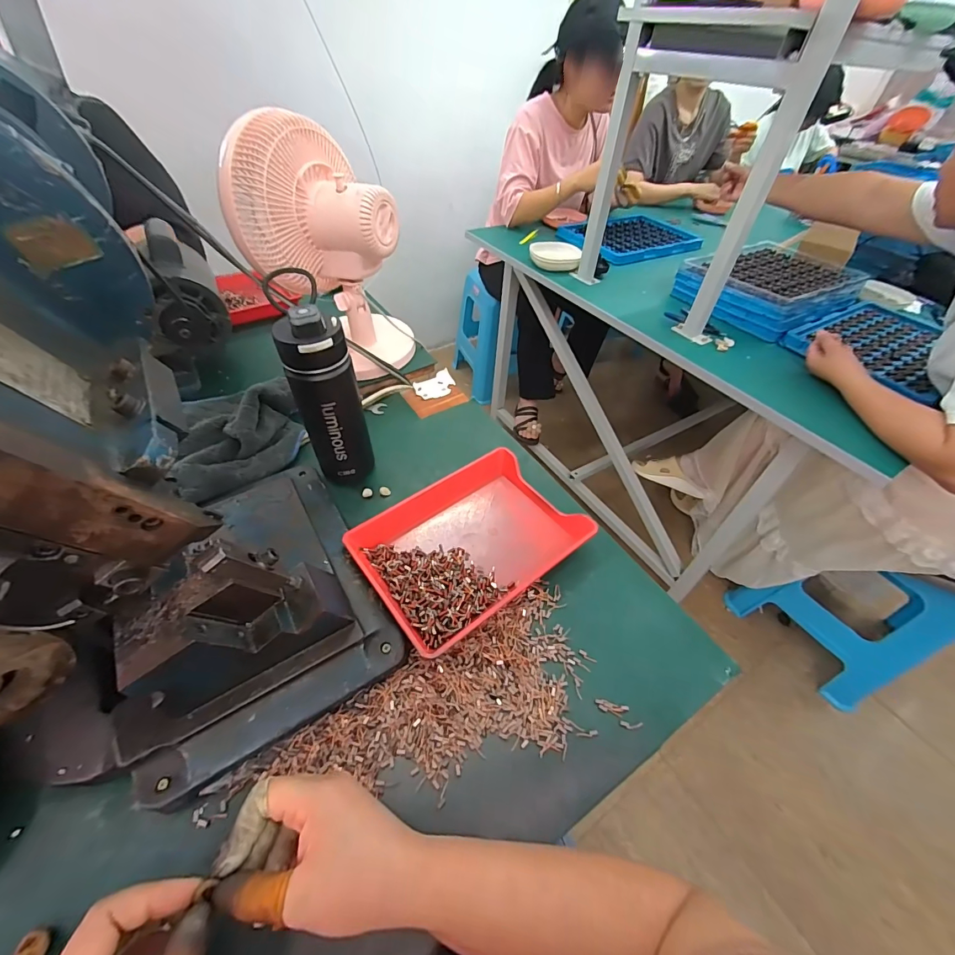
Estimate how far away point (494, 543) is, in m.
0.47
